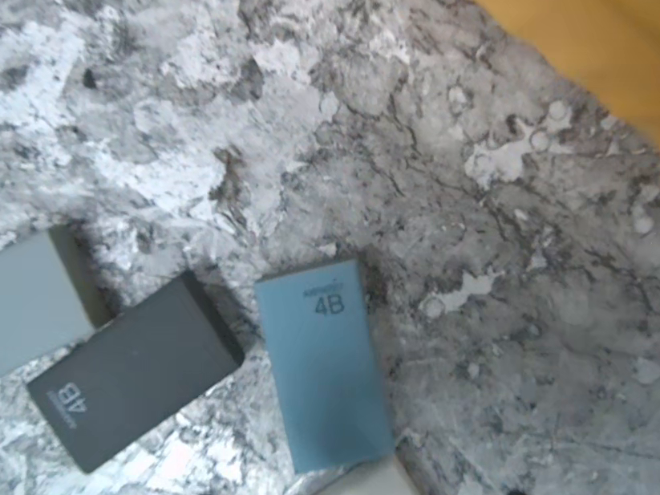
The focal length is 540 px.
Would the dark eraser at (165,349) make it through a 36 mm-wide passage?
Yes.
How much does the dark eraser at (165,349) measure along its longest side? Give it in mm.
Approximately 46 mm.
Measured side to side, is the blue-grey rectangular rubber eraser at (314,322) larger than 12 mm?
Yes.
